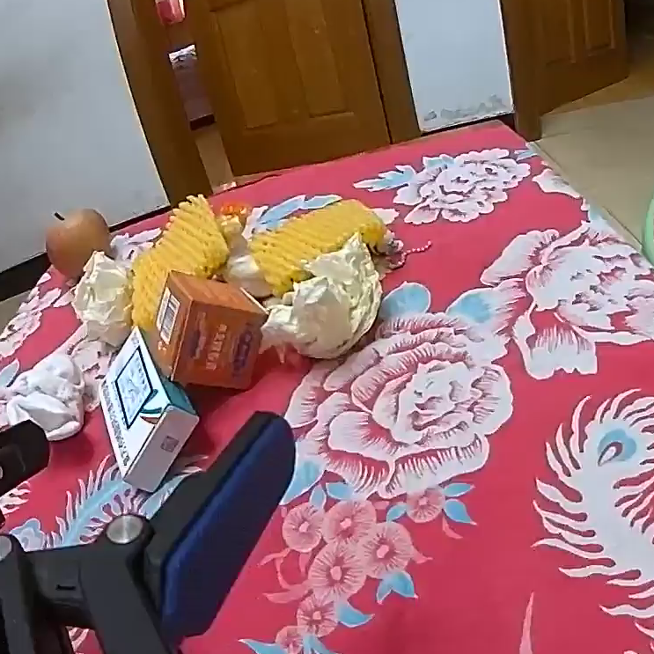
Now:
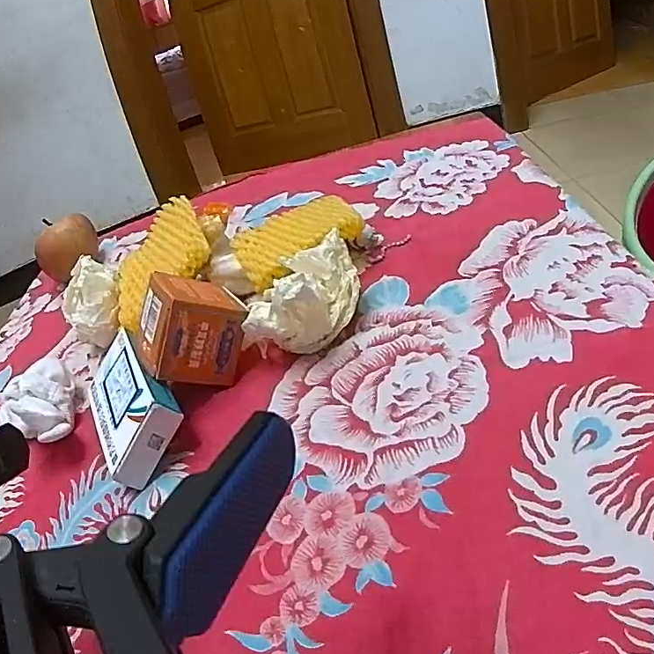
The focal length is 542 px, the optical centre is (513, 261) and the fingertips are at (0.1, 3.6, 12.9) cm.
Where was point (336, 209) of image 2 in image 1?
[357, 214]
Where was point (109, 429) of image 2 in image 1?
[121, 430]
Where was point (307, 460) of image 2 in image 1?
[326, 467]
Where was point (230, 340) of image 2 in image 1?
[248, 343]
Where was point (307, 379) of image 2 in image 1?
[326, 385]
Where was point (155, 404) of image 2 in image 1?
[170, 406]
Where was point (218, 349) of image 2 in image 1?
[236, 351]
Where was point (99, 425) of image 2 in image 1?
[109, 425]
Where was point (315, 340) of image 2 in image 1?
[335, 345]
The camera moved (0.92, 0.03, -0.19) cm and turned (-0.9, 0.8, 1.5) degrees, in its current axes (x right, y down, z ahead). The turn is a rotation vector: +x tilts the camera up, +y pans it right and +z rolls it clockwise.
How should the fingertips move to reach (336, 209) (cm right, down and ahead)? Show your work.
In image 1: (357, 214)
Lens distortion: too large to triangulate
Depth by eye: about 33.0 cm
Right of the camera: about -11.2 cm
Down from the camera: about -3.3 cm
Offset = (right, down, depth) - fingertips = (-11.2, -3.3, 33.0) - (0.1, 3.6, 12.9) = (-11.3, -6.9, 20.1) cm
Would closing now pinch that exact spot? no
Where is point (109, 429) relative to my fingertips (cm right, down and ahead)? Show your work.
In image 1: (121, 430)
Lens distortion: too large to triangulate
Depth by eye: about 20.7 cm
Right of the camera: about -20.4 cm
Down from the camera: about 8.5 cm
Offset = (right, down, depth) - fingertips = (-20.4, 8.5, 20.7) - (0.1, 3.6, 12.9) = (-20.5, 4.9, 7.8) cm
Would closing now pinch that exact spot? no
